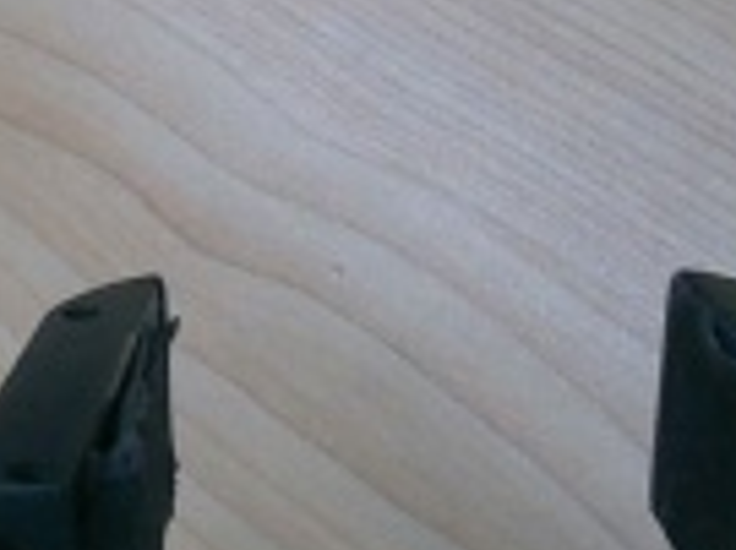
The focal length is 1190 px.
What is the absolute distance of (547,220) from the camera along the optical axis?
192 mm

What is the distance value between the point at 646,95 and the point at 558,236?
0.03m

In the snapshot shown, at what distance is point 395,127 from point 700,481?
0.12 meters

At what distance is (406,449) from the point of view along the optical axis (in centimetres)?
17.9

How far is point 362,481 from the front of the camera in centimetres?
17.7

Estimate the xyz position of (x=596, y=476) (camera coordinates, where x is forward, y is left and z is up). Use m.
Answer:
(0.175, -0.033, -0.030)

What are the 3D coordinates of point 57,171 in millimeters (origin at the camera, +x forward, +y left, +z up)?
(204, 54, 18)

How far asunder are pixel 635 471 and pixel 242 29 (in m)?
0.10

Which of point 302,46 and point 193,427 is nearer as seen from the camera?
point 193,427

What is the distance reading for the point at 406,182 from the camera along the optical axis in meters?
0.20

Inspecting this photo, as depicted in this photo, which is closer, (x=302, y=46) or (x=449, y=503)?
(x=449, y=503)

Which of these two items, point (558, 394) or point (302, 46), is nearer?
point (558, 394)

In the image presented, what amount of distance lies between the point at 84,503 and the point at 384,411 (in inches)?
4.38

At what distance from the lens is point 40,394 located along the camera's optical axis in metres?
0.08

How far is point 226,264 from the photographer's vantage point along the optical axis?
0.19 metres

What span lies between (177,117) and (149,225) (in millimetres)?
21

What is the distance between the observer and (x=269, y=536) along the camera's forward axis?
17.5 centimetres

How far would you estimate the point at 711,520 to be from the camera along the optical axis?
0.304 feet

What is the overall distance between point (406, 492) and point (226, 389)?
33mm

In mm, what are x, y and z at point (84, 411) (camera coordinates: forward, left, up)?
(79, 19, -9)

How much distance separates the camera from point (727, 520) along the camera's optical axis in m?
0.09
